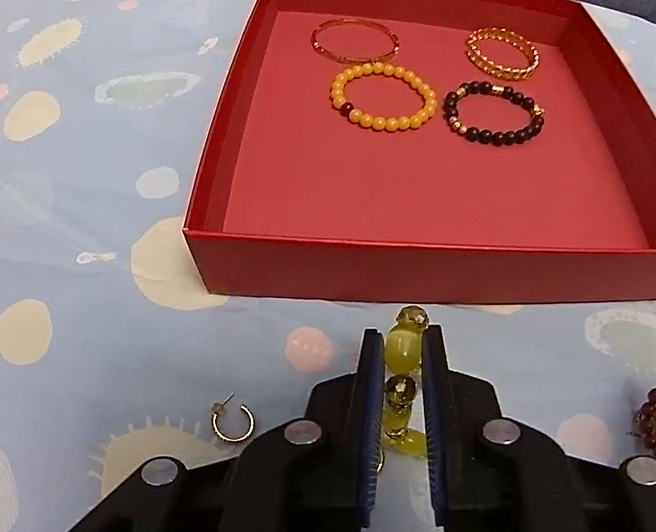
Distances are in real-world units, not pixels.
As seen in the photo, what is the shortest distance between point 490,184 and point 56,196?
242 mm

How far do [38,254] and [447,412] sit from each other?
214 mm

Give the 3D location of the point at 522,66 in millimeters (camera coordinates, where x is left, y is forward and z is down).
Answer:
(-142, 305, -148)

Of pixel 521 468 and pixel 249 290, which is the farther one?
pixel 249 290

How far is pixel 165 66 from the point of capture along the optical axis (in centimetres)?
28.4

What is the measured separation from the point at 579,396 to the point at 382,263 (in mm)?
111

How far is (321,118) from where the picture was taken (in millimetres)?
263

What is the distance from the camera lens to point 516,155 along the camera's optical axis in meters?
0.258

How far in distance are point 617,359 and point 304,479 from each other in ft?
0.613

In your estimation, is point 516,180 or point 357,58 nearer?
point 516,180

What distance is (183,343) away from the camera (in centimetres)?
19.4

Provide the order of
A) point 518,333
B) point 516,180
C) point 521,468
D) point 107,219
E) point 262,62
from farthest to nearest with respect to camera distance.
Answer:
1. point 262,62
2. point 516,180
3. point 107,219
4. point 518,333
5. point 521,468

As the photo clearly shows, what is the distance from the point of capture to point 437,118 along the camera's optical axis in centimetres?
26.9

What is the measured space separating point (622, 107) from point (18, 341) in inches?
14.52

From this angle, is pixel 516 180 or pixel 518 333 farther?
pixel 516 180

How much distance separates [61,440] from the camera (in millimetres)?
167

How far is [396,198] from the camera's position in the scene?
9.31 inches

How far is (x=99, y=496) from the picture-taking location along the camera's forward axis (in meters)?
0.158

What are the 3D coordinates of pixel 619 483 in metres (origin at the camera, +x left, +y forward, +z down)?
(-0.046, 0.061, 0.038)

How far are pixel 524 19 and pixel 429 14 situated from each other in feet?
0.252

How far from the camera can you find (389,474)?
0.170 m

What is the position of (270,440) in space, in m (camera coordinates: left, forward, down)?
(0.011, 0.081, 0.032)

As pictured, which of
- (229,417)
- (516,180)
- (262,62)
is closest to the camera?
(229,417)
